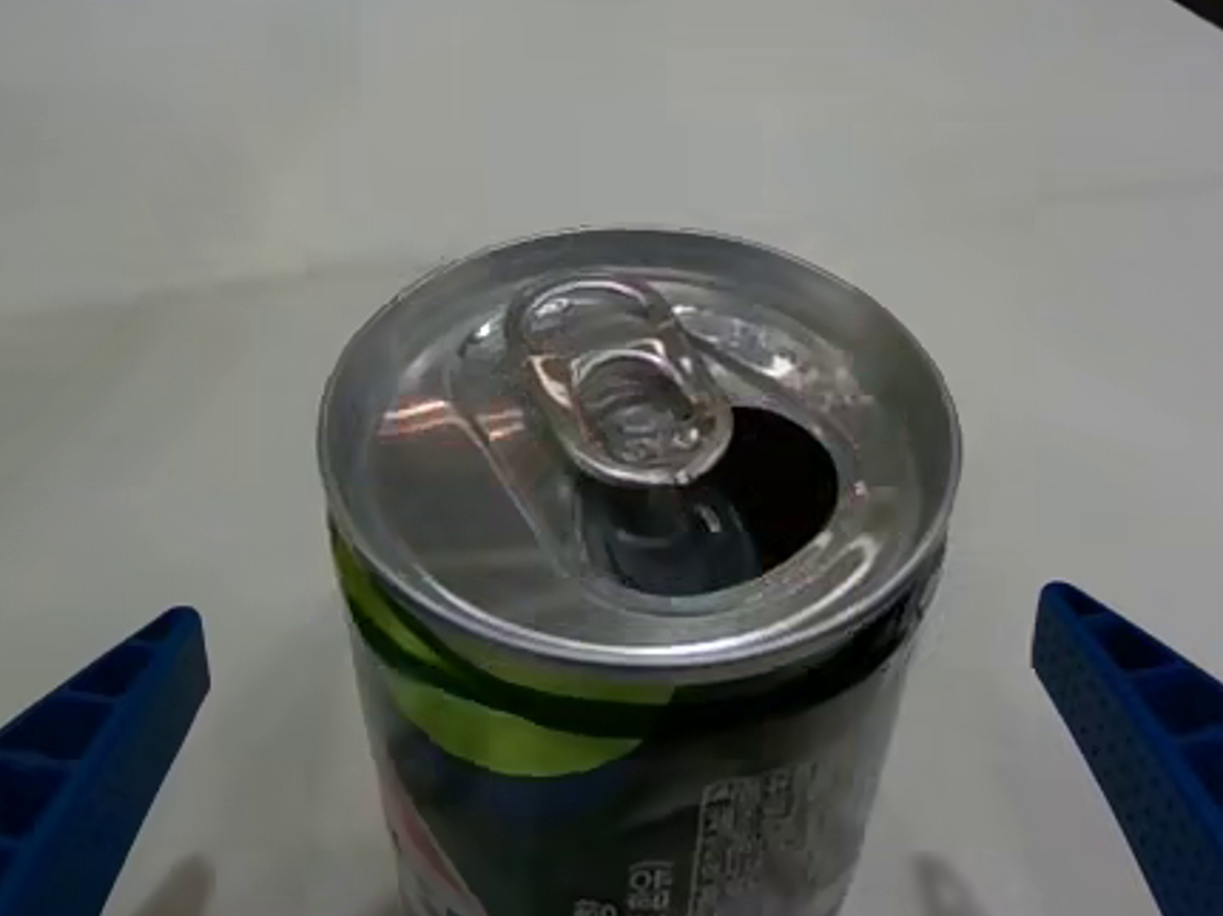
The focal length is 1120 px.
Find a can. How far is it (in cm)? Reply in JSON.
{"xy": [644, 672], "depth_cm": 7.6}
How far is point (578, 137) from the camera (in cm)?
34.3
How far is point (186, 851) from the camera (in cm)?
16.4
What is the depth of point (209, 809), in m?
0.169
